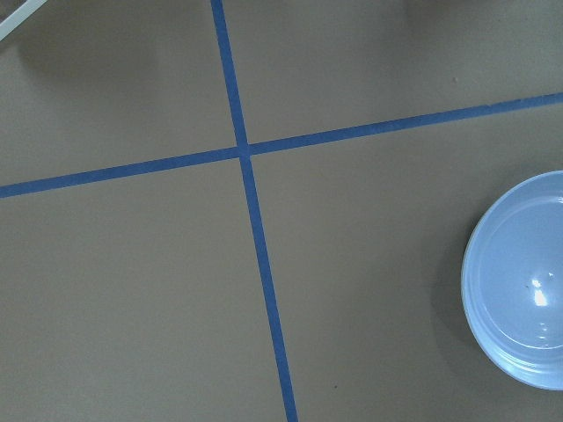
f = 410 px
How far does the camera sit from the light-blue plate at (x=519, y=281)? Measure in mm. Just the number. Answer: 389
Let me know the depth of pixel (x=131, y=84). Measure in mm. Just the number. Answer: 356
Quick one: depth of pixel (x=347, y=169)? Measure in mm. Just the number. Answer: 374
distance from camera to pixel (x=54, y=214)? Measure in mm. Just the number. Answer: 354
